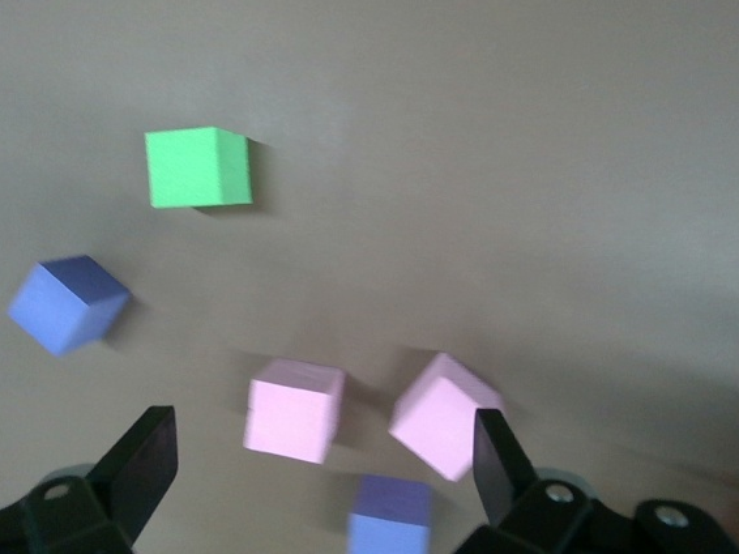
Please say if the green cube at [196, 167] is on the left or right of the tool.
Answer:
left
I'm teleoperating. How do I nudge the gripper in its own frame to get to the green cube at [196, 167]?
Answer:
left 11.6 cm, up 10.3 cm, forward 24.3 cm
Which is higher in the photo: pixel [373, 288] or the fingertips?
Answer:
pixel [373, 288]
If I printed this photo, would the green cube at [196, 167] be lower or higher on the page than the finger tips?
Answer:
higher
